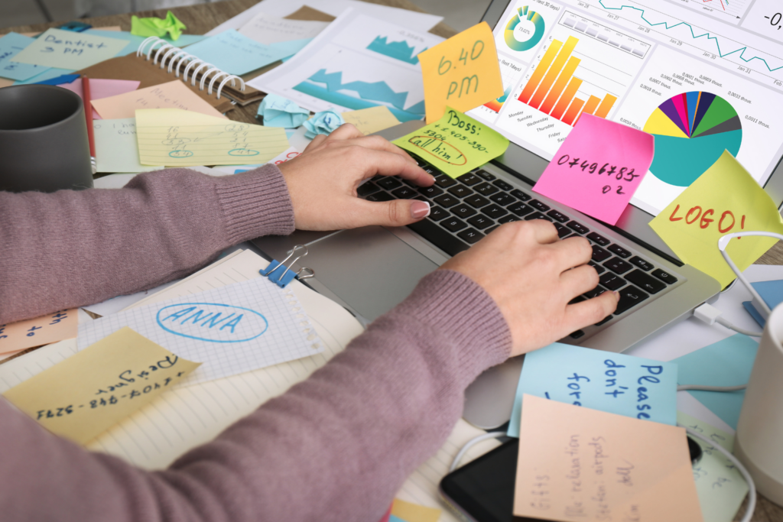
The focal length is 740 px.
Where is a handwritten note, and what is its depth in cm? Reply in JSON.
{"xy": [220, 328], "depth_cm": 40.4}
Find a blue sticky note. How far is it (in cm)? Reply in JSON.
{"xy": [599, 384], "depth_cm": 38.5}
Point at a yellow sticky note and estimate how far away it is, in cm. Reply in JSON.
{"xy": [203, 140], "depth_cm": 57.5}
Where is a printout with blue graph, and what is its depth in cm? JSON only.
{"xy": [356, 69], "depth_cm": 67.2}
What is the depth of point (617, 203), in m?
0.48
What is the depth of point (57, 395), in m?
0.37
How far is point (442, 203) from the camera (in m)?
0.50
